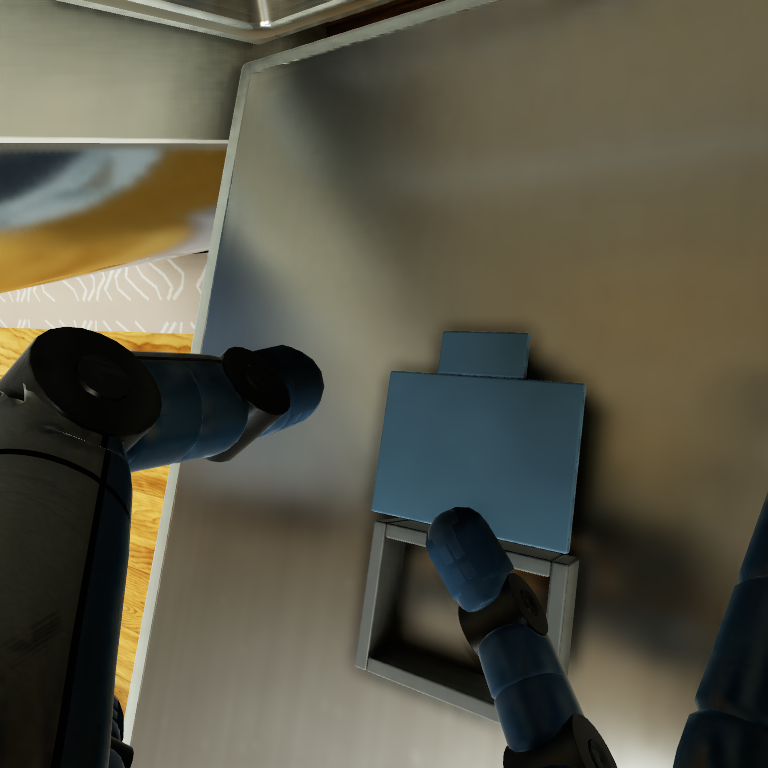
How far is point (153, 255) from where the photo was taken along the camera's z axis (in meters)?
0.467

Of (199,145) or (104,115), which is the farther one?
(199,145)

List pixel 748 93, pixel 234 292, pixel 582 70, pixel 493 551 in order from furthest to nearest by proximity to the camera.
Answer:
pixel 234 292, pixel 582 70, pixel 748 93, pixel 493 551

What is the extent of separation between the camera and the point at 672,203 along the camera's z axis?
0.211 m

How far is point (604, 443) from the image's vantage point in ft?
0.687

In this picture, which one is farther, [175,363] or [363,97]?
[363,97]

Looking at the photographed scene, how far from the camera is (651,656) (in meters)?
0.191

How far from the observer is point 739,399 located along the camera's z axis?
0.623 ft

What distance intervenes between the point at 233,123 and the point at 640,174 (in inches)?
10.93

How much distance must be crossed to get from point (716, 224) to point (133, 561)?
1.095 meters

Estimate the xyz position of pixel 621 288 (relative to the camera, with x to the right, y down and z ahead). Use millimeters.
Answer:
(95, -38, 215)

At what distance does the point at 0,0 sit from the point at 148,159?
139 mm

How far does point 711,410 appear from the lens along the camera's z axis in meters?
0.194

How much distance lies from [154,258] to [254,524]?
0.301 metres

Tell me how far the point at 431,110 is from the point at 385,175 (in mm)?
39

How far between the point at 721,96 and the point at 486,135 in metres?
0.095

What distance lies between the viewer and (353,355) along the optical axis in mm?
274

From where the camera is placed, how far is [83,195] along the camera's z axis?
0.361 meters

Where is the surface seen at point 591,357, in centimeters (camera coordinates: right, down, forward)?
(8.4, -1.1, 21.7)

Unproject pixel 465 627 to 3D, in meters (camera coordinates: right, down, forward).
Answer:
(0.020, 0.060, 0.133)

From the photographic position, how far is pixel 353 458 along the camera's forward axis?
26.4cm

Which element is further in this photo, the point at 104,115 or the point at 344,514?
the point at 104,115

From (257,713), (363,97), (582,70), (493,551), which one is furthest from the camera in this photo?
(363,97)
